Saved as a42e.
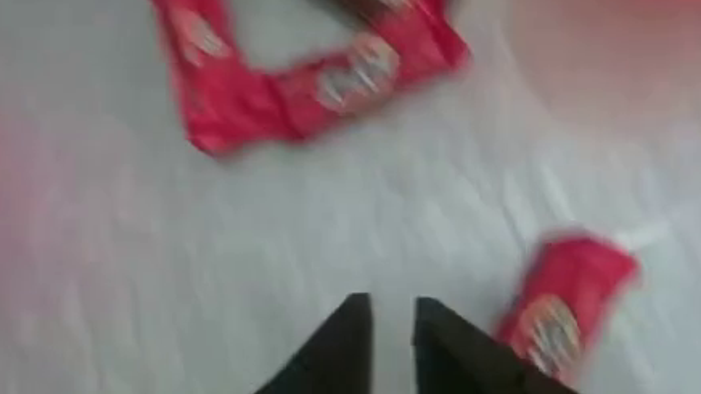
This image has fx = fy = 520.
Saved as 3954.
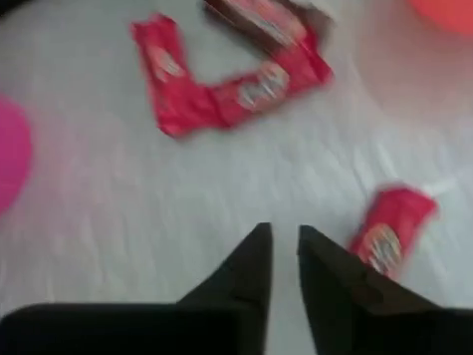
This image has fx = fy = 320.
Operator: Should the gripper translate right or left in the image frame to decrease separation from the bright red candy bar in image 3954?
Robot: right
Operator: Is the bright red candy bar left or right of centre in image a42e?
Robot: right
